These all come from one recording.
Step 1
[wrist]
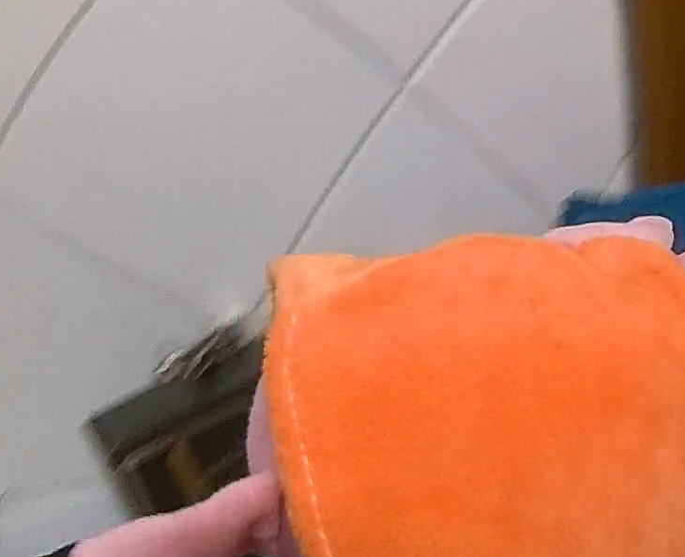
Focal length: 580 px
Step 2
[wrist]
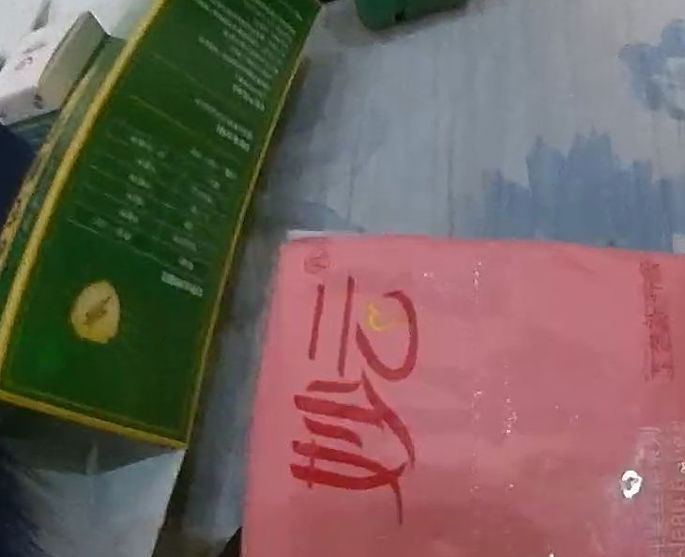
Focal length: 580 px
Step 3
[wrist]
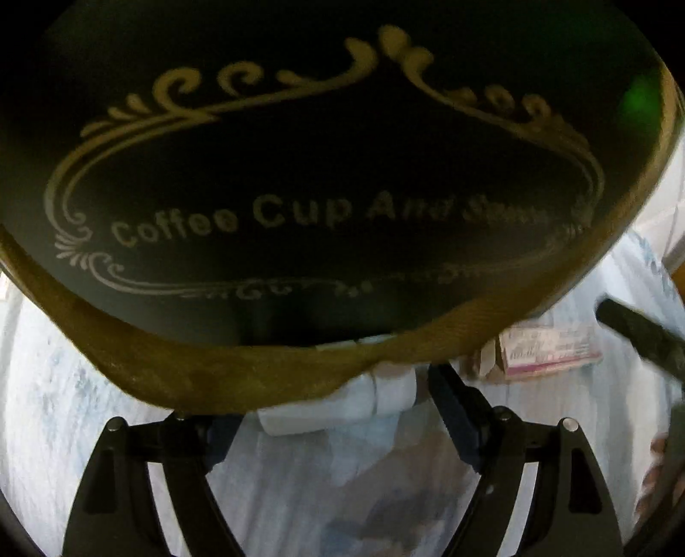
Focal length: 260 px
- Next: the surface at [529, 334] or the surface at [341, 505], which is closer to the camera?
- The surface at [341, 505].
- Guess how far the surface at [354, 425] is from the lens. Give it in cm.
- About 9.7cm.
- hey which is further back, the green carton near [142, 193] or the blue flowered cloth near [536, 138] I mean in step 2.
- The blue flowered cloth.
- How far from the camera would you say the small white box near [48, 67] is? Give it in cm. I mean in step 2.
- About 16.4cm.
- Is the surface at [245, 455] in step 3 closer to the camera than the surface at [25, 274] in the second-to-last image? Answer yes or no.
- Yes.
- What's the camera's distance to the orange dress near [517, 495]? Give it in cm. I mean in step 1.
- About 7.2cm.
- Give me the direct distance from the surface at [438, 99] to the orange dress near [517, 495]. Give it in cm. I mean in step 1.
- About 79.0cm.
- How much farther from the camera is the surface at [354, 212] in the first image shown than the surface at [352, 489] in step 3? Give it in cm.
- 71.3cm.
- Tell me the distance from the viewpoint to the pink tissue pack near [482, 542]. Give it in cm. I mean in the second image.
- About 7.9cm.
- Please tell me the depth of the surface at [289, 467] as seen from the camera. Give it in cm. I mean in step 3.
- About 8.5cm.
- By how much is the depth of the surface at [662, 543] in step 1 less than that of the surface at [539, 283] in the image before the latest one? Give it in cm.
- 2.6cm.
